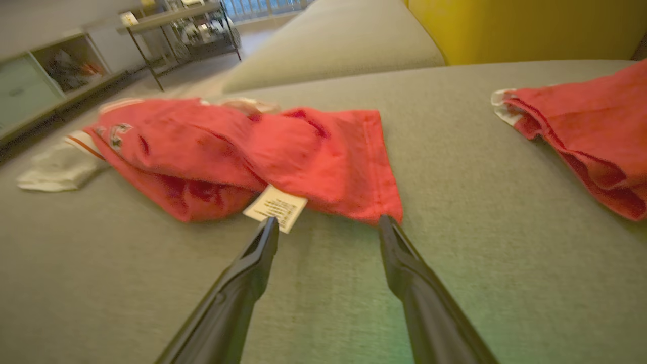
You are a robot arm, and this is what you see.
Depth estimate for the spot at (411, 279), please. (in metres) 0.076
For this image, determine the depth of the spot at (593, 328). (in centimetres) 10.7
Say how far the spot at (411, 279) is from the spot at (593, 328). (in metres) 0.108
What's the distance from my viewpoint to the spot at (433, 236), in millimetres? 151
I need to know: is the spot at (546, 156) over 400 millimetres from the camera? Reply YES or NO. NO.
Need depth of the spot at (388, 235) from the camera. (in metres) 0.094
